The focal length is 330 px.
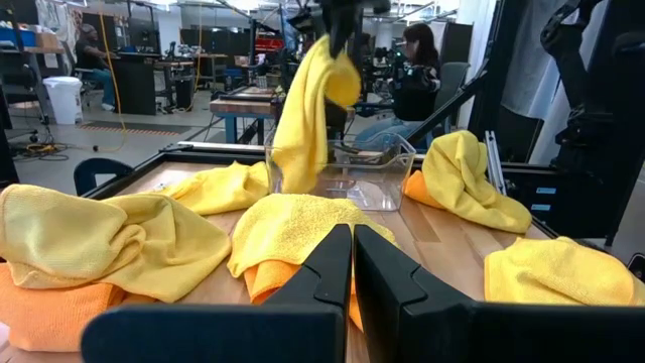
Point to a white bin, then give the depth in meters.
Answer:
(63, 100), 3.686 meters

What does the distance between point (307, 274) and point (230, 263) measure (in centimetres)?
35.0

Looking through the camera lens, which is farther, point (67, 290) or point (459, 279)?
point (459, 279)

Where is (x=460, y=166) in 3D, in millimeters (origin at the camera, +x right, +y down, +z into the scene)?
(228, -30, 550)

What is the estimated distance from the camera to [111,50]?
3915 millimetres

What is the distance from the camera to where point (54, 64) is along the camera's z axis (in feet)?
11.78

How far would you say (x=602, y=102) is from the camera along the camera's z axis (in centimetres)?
75.5

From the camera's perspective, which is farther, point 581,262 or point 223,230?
point 223,230

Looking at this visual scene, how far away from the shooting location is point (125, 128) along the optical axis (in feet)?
12.64

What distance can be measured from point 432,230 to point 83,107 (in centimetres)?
515.9

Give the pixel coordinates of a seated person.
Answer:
(413,71)

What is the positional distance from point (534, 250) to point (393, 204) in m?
0.23

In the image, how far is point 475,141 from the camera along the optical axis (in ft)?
1.84

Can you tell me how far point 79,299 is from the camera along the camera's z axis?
27.3 centimetres

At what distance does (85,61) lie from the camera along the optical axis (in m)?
3.82

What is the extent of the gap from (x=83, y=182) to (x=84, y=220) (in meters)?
0.37

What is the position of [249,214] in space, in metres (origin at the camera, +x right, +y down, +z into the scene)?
(-0.097, 0.038, 0.418)

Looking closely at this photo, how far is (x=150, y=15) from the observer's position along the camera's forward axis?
13.184 feet

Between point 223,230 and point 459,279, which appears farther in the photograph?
point 223,230
